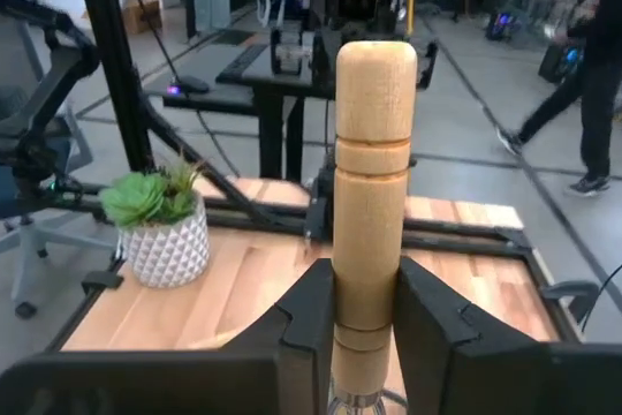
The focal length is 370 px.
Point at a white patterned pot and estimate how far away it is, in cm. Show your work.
Pixel: (165, 249)
Opposite edges: (131, 266), (206, 234)
Apparent size = sqrt((206 - 131)^2 + (266 - 234)^2) = 82 px
Physical size ≈ 12.1 cm
Depth = focal length * physical size / apparent size = 370 * 12.1 / 82 = 54.6 cm
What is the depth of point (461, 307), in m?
0.074
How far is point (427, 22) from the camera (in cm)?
693.6
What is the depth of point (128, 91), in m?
0.581
